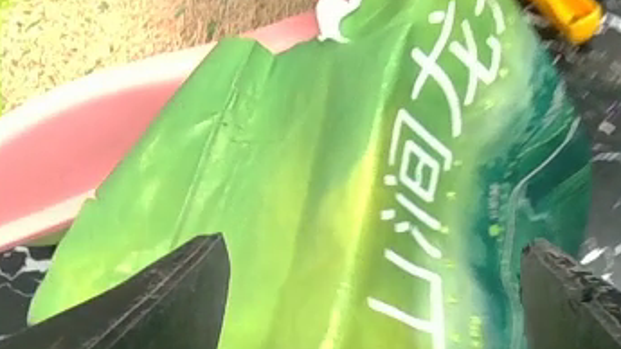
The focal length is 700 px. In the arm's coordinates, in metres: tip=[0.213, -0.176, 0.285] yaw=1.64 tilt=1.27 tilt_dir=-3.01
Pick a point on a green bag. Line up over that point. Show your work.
Green bag: at (378, 168)
Going straight down, the gripper lands at: (426, 332)
Error right in the image ≈ -0.012 m
Error up in the image ≈ 0.050 m
Image right, in the arm's axes = (cos(yaw), sin(yaw)) = (cos(1.64), sin(1.64)) = (-0.069, 0.998)
Image up, in the arm's axes = (-sin(yaw), cos(yaw)) = (-0.998, -0.069)
Move = error right · image right + error up · image up = -0.012 · (-0.069, 0.998) + 0.050 · (-0.998, -0.069) = (-0.049, -0.015) m
Target = tip + move = (0.213, -0.176) + (-0.049, -0.015) = (0.164, -0.191) m
Distance to move = √((-0.049)² + (-0.015)²) = 0.051 m
Lined up before the move (within 0.02 m)? 0.051 ≥ 0.02, so no
